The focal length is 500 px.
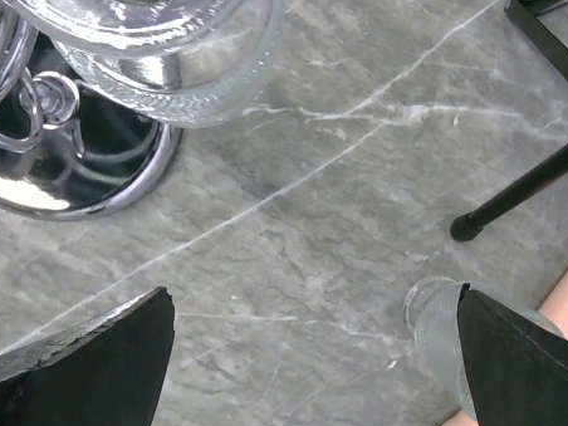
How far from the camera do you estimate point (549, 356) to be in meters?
0.085

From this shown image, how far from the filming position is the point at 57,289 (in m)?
0.342

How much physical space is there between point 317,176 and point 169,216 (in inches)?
4.10

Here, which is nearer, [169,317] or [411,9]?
[169,317]

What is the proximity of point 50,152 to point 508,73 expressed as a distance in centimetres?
31.2

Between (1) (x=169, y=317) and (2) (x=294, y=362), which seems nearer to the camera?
(1) (x=169, y=317)

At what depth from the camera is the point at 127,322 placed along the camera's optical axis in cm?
11.9

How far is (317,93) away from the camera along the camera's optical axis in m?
0.340

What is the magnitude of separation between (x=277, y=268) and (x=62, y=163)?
152 mm

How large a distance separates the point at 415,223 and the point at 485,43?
137 mm

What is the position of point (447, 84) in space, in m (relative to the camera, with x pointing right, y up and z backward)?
(0.116, 0.091, -0.345)

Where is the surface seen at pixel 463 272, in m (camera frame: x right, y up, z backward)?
(0.135, -0.044, -0.360)

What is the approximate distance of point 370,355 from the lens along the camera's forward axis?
362mm

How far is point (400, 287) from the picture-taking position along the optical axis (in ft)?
1.175

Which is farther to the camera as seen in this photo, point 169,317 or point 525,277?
point 525,277

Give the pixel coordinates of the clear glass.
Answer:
(160, 27)

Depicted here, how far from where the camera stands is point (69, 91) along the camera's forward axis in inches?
12.30

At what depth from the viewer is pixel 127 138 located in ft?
1.062
